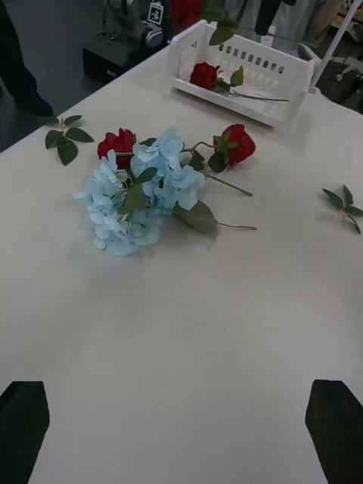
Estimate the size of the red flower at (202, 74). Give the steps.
Physical size ≈ 6.8 cm
Edges: (192, 72), (216, 78)
Size in pixels = sqrt((216 - 192)^2 + (78 - 72)^2) = 25 px
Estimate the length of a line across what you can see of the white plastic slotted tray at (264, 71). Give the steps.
Physical size ≈ 36.6 cm
Edges: (170, 47), (303, 98)
Size in pixels = sqrt((303 - 170)^2 + (98 - 47)^2) = 142 px
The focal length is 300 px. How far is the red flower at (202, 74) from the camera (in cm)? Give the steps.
Distance = focal length * physical size / size in pixels = 300 * 6.8 / 25 = 81.6 cm
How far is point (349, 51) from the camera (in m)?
3.537
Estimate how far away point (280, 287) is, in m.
0.487
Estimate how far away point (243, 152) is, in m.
0.635
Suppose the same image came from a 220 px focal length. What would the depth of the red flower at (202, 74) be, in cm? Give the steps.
Distance = focal length * physical size / size in pixels = 220 * 6.8 / 25 = 59.8 cm
